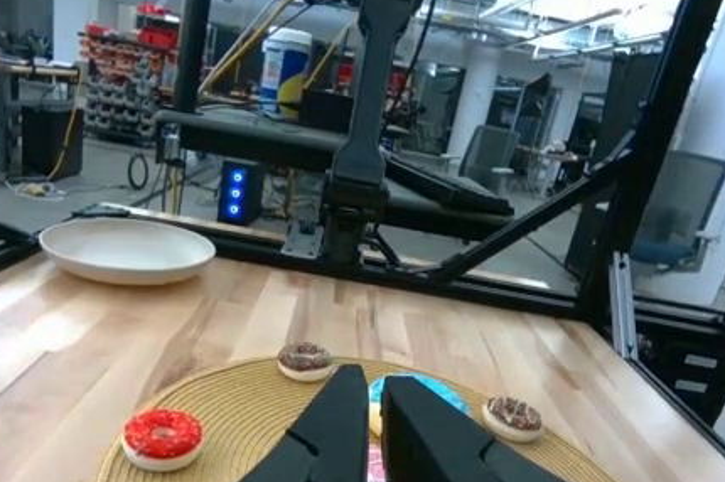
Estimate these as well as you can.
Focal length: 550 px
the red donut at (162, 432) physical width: 5 cm
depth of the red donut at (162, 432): 33 cm
